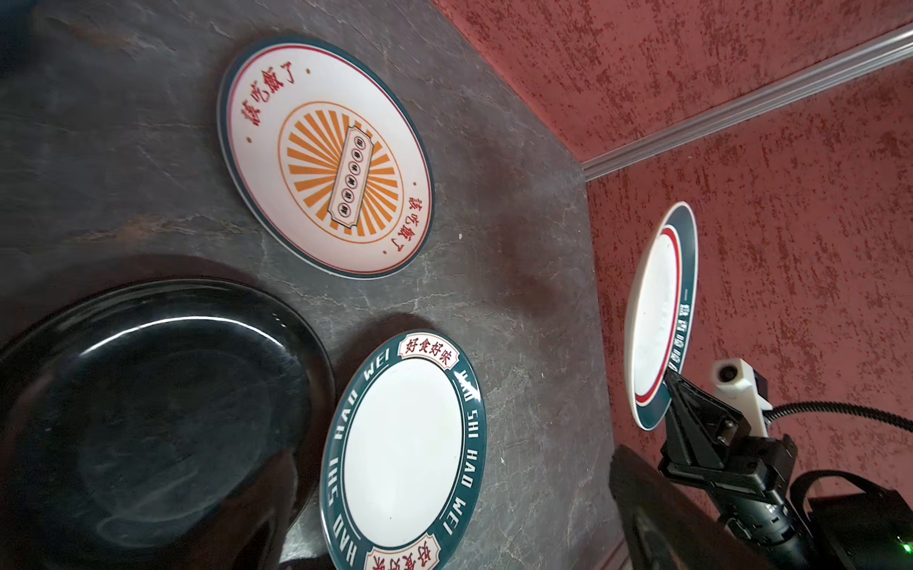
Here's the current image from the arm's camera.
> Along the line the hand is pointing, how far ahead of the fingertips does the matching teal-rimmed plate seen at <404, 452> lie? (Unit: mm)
119
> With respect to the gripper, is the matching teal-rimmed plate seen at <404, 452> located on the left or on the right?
left
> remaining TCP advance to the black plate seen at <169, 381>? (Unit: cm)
6.8
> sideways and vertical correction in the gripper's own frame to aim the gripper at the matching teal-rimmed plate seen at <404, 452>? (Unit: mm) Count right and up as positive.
-39, -150
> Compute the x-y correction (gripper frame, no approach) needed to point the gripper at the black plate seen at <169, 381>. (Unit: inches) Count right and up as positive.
-5.8, -1.2
